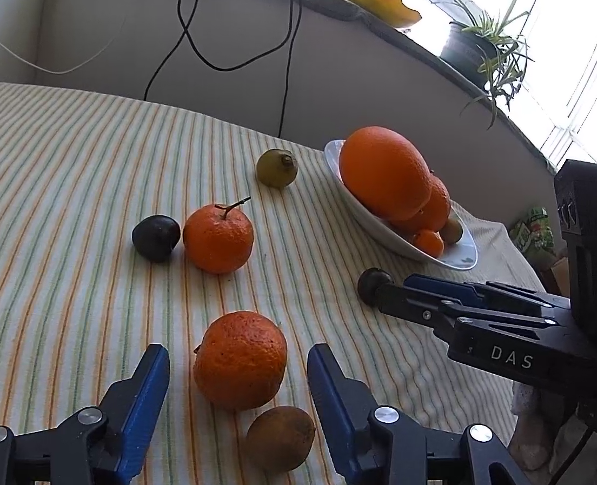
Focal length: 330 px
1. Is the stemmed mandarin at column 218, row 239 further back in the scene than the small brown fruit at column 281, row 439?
yes
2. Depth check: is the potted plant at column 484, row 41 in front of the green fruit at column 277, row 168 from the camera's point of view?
no
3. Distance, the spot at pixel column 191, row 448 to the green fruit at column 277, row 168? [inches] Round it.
8
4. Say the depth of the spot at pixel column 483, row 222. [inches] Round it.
19
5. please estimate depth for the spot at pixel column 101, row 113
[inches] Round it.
10
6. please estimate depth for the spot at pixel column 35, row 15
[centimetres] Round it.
28
